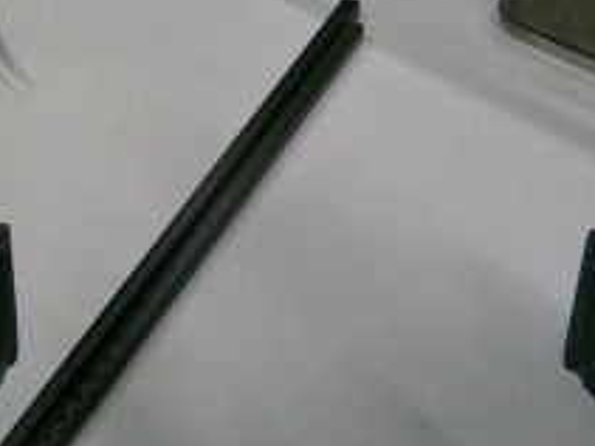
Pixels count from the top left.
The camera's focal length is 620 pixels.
Q: How far is the spot at pixel [176, 105] from me, looking through this camera?
A: Its depth is about 7.2 in.
Q: How far is the black chopsticks located at [195, 238] from me, looking through this camera?
A: Its depth is about 5.9 in.
Q: How far is the spot at pixel [458, 199] from me, looking through this camera?
A: Its depth is about 6.4 in.
Q: How far is the spot at pixel [511, 249] from me, looking through this camera?
A: Its depth is about 6.0 in.
Q: How far is the spot at pixel [376, 35] from me, looking through this camera?
A: Its depth is about 8.0 in.
Q: How far is the spot at pixel [224, 4] from me, looking through this camera?
A: Its depth is about 8.5 in.
Q: Which is nearest the camera out of the spot at pixel [477, 306] and the spot at pixel [300, 125]?
A: The nearer one is the spot at pixel [477, 306].
Q: Please give distance of the spot at pixel [376, 35] from the black chopsticks located at [195, 238].
A: Somewhere around 3.9 in.
